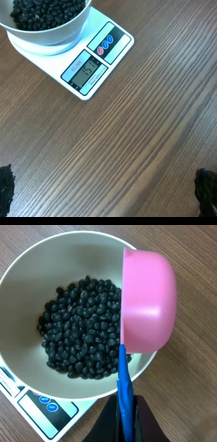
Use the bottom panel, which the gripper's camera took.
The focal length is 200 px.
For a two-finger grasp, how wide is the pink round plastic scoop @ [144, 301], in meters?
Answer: 0.037
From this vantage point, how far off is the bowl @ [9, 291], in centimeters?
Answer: 19.9
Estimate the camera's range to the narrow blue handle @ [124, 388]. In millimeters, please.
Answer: 79
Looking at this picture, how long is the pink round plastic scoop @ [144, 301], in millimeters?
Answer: 71
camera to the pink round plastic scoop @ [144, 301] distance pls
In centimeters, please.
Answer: 12.5
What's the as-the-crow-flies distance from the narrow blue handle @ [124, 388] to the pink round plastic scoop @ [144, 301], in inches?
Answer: 2.5
